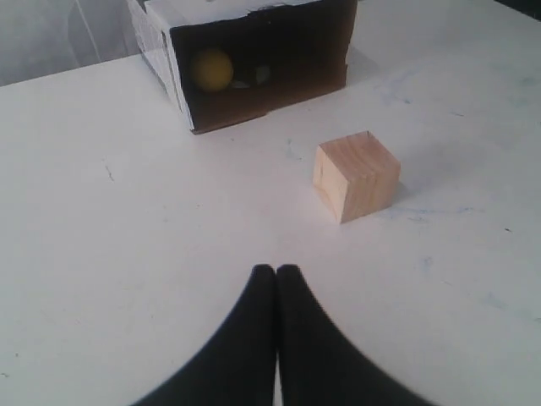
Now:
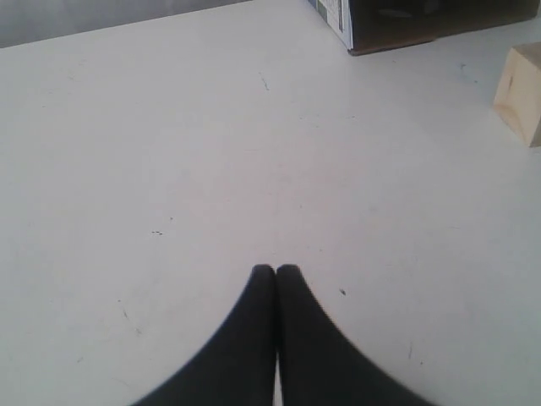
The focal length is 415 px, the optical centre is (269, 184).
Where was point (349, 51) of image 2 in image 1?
[191, 130]
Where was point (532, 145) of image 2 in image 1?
[342, 222]
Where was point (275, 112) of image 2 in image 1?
[122, 206]
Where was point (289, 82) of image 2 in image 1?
[135, 168]
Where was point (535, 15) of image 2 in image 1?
[345, 85]
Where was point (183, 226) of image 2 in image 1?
[30, 362]
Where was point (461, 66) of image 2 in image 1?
[289, 142]
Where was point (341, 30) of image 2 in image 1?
[181, 110]
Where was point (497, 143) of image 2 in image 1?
[317, 223]
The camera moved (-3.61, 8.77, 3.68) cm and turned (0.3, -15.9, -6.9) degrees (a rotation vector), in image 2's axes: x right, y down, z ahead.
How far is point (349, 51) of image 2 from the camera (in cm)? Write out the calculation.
Same point in image 1: (191, 130)
Lens distortion: small
With the camera's turn undone = (191, 130) rotated by (-0.3, 15.9, 6.9) degrees = (314, 131)
Parallax in y = 131 - 51 = 80 px
Pixels from centre = 131 - 184 = -53 px
Depth = (focal length * move down - pixels from centre * move ahead) / parallax = (415 * 8.77 - (-53) * 3.68) / 80 = (3639.55 - (-195.04)) / 80 = 3834.59 / 80 = 47.9 cm
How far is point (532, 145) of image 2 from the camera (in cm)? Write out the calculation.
Same point in image 1: (342, 222)
Lens distortion: small
With the camera's turn undone = (342, 222) rotated by (-0.3, 15.9, 6.9) degrees = (464, 245)
Parallax in y = 245 - 145 = 100 px
Pixels from centre = 245 - 184 = 61 px
Depth = (focal length * move down - pixels from centre * move ahead) / parallax = (415 * 8.77 - 61 * 3.68) / 100 = (3639.55 - 224.48) / 100 = 3415.07 / 100 = 34.2 cm
